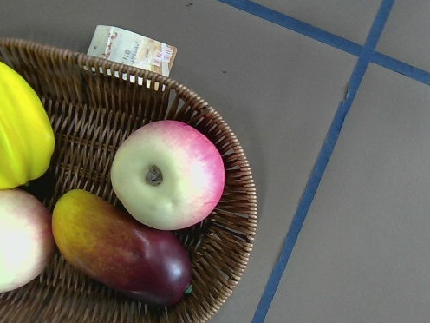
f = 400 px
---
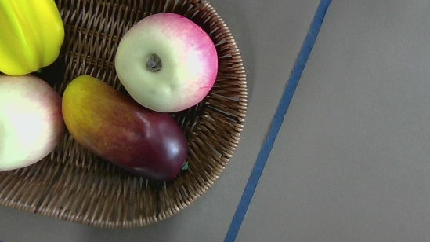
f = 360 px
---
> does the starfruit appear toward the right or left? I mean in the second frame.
Left
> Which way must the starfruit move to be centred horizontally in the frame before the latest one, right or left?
Right
